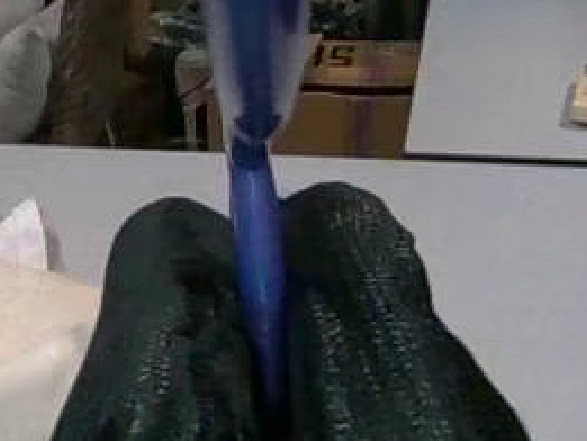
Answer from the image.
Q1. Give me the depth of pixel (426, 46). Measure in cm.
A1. About 92.6 centimetres.

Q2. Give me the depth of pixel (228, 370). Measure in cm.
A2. About 6.9 centimetres.

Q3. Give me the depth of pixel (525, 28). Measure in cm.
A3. About 96.5 centimetres.

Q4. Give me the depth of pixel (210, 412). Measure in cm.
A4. About 6.4 centimetres.

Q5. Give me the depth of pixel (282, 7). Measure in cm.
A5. About 6.8 centimetres.

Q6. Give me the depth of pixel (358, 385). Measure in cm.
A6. About 6.6 centimetres.

